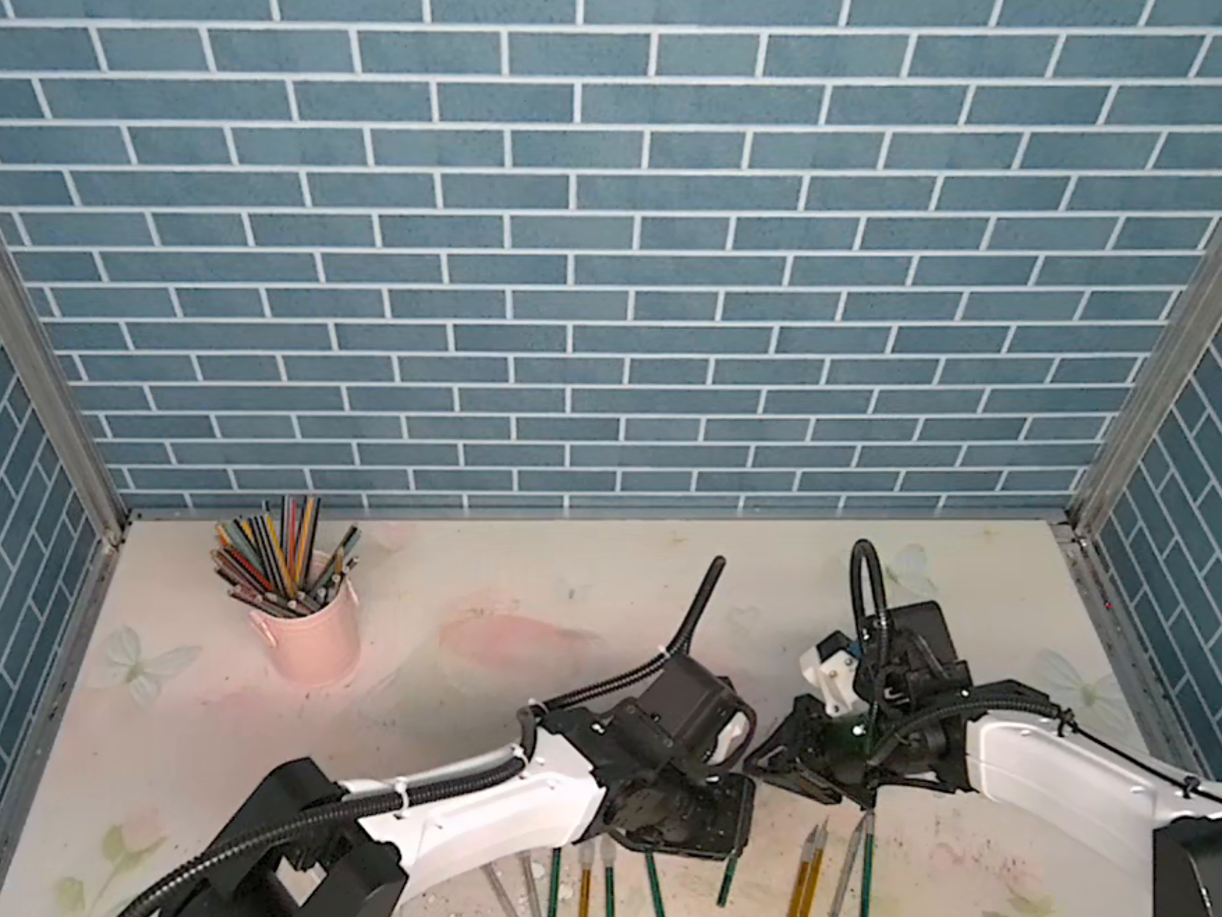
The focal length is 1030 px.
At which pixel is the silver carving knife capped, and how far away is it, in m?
(845, 889), 0.933 m
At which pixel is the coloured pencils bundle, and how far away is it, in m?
(266, 559), 1.003 m
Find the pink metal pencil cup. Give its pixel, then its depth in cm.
(323, 648), 103.4 cm
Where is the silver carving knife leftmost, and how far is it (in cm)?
(524, 905), 92.4 cm
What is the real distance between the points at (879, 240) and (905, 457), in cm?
29.4
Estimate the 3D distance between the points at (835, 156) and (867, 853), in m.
0.64
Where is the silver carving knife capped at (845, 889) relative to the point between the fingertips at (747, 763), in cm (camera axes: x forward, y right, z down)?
0.1, 8.9, 11.6
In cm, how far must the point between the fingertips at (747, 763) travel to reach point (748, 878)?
11.0
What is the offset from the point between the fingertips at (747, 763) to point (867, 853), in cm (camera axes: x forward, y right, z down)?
2.7, 11.7, 8.9
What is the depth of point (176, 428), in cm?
117.6
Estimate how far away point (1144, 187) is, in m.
0.96
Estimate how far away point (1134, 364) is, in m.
1.12
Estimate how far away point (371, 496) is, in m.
1.26
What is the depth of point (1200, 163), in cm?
94.1
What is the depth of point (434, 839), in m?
0.54
